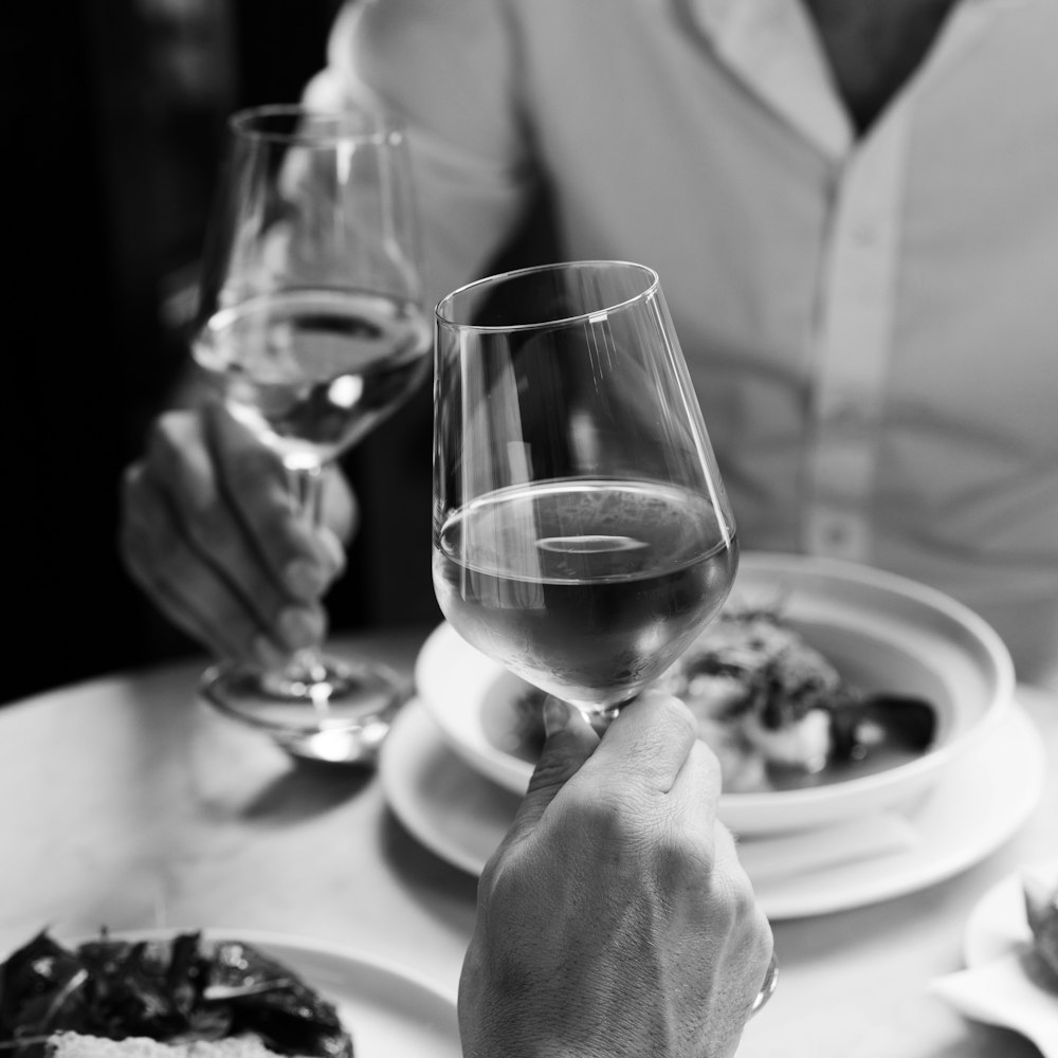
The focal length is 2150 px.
(1) Quick check: how far is the food on plate at <780, 708> from the white plate at <930, 859>? A rough figure will do.
Solution: 11 centimetres
(2) I'd like the distance from the camera to the white plate at <930, 859>. A rough figure will do.
Solution: 77 centimetres
(3) What's the length of the vector from the shallow white bowl at <838, 627> to the spot at pixel <140, 765>? A rough figure will do.
Solution: 30 centimetres
(4) I want to know how far the spot at pixel <1007, 262> is from the second wine glass at <313, 359>. A rough figure will do.
Solution: 41 centimetres
(5) what depth is the shallow white bowl at <838, 627> at
A rough figure will do.
Solution: 93 centimetres
